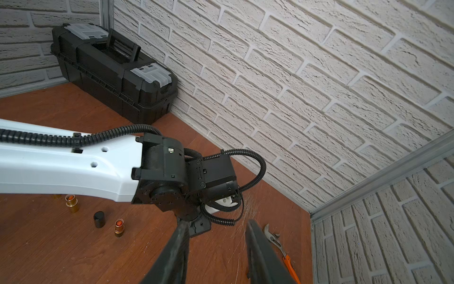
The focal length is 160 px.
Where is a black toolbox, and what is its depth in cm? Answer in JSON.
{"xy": [103, 62], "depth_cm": 51.8}
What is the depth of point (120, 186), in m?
0.16
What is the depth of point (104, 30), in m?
0.65
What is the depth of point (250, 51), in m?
0.54
